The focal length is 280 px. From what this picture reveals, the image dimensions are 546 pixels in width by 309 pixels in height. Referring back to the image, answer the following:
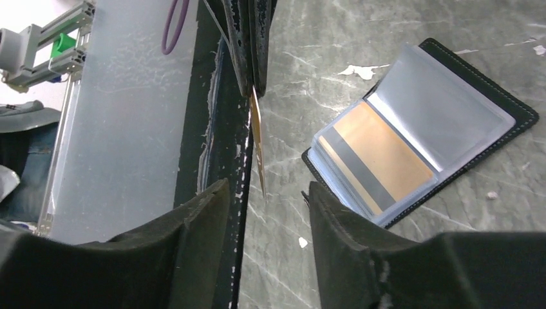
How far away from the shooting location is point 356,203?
23.5 cm

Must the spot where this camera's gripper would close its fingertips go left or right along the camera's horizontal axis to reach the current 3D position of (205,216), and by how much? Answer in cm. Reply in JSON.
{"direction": "left", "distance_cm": 2.0}

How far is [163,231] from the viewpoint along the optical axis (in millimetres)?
80

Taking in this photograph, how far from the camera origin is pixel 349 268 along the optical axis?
0.062 meters

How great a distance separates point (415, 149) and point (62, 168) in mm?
685

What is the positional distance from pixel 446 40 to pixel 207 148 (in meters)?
0.282

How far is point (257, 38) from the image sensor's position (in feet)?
0.374

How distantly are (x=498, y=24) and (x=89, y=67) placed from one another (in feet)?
2.349

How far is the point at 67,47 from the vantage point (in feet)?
2.320

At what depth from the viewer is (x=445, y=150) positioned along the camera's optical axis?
0.697ft

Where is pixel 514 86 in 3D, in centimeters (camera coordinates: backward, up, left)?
(-20.6, 5.0, -17.7)

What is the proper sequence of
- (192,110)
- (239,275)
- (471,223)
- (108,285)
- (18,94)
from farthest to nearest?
(18,94) → (192,110) → (239,275) → (471,223) → (108,285)

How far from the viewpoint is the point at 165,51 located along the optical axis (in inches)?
18.08

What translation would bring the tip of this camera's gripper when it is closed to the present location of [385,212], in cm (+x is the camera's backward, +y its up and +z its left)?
(-6.9, -2.7, -9.0)

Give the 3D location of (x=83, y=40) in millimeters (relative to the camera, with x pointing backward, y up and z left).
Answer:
(-668, 272, 471)

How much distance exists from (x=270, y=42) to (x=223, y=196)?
0.870 ft

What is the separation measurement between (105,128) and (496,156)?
58.1 cm

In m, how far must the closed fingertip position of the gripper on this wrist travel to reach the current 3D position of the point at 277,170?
0.156

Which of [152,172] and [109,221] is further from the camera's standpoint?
[109,221]

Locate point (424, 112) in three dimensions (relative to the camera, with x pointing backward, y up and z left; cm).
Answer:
(-21.9, 3.2, -11.5)

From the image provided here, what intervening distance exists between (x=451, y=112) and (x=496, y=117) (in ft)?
0.092

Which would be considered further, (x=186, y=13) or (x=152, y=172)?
(x=186, y=13)

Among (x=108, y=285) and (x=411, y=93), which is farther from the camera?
(x=411, y=93)

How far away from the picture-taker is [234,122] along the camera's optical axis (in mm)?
351

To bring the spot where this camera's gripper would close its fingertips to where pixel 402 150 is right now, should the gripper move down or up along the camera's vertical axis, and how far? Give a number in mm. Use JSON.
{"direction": "up", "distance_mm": 21}

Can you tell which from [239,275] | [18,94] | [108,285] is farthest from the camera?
[18,94]

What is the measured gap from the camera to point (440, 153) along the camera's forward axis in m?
0.214
